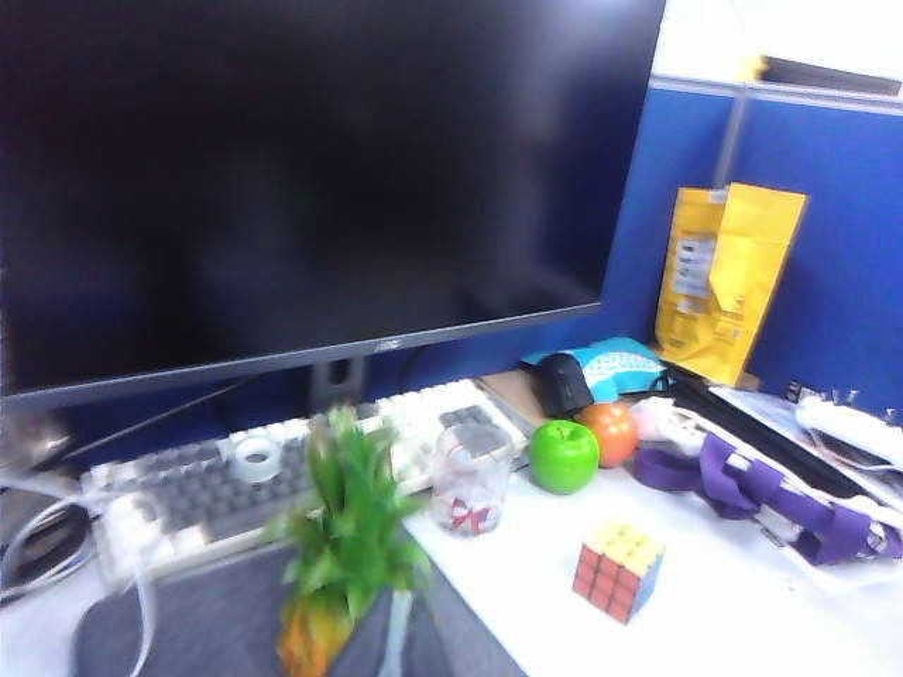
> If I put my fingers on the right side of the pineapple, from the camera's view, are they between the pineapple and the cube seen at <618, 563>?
yes
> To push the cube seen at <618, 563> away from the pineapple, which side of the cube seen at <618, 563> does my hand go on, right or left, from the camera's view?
left
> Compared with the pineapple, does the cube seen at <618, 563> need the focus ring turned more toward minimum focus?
no
